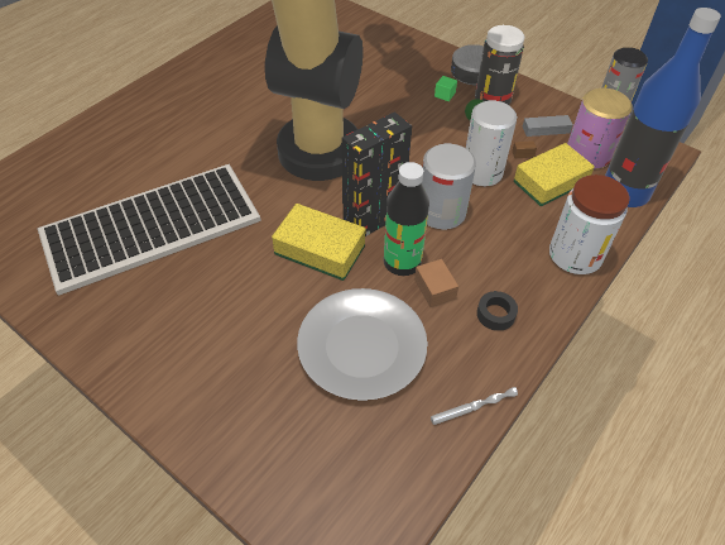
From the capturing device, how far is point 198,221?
0.956m

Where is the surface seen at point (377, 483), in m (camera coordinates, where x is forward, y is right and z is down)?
(0.736, 0.016, 0.238)

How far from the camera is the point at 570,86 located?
8.216 feet

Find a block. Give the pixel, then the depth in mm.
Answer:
(445, 87), 1145 mm

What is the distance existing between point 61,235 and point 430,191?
53.7cm

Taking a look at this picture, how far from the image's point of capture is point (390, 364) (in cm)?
82.5

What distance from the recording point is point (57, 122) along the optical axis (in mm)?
2338

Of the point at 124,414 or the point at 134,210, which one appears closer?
the point at 124,414

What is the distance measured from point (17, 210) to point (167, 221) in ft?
0.804

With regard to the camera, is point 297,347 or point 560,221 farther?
point 560,221

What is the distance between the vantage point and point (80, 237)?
0.932m

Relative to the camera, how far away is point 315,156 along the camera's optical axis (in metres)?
1.019

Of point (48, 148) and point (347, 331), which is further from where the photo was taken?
point (48, 148)

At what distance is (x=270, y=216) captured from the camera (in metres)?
0.985

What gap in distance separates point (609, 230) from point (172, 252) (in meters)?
0.604

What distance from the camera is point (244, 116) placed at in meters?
1.130

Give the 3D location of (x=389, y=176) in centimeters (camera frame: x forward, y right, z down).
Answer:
(89.8, 3.8, -13.3)

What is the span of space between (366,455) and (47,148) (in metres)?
0.749

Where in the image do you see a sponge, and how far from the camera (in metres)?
[552, 173], 0.998 metres
